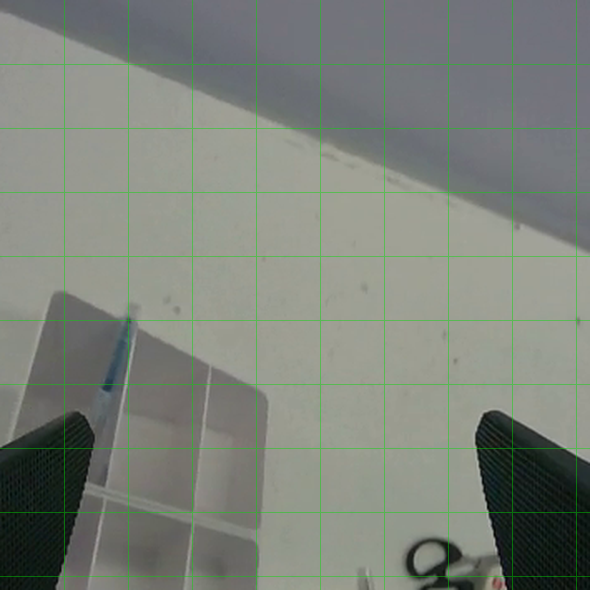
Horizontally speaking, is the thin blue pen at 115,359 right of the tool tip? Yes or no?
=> No
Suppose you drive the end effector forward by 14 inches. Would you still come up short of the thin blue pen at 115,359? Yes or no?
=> No
